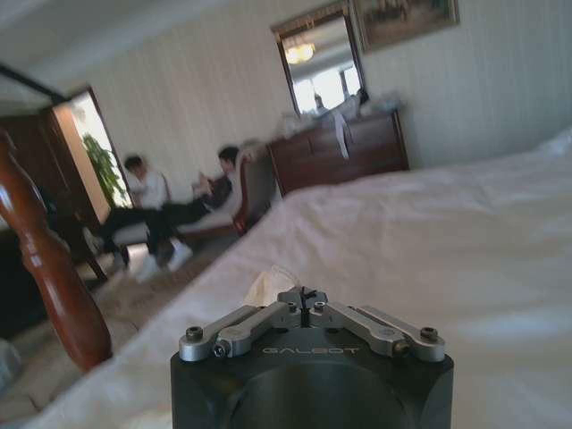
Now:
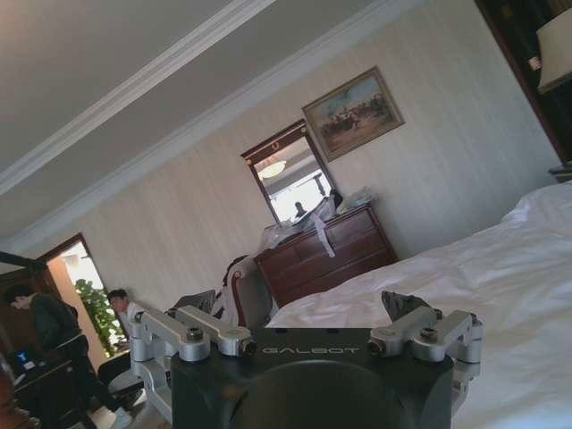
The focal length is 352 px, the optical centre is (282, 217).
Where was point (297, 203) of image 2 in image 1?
[317, 96]
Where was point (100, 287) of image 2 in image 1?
[108, 147]
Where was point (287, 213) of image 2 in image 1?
[307, 104]
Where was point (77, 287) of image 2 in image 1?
[84, 142]
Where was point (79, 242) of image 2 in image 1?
[88, 96]
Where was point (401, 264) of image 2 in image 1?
[421, 173]
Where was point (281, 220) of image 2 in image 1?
[301, 110]
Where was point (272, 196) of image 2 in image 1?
[295, 81]
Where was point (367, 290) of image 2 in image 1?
[382, 192]
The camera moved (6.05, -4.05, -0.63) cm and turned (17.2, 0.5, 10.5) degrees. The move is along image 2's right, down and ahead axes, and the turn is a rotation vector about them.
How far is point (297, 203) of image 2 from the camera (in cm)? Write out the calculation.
Same point in image 1: (317, 96)
Lens distortion: small
With the camera's turn undone = (317, 96) rotated by (-17.2, -0.5, -10.5) degrees = (300, 202)
Shift in x = 300 - 297 = 3 px, too small to triangulate
Depth by eye ≈ 352.6 cm
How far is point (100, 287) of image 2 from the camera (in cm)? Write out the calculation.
Same point in image 1: (108, 147)
Lens distortion: small
With the camera's turn undone = (108, 147) rotated by (-17.2, -0.5, -10.5) degrees = (104, 286)
Shift in x = 104 - 100 = 4 px, too small to triangulate
Depth by eye ≈ 456.8 cm
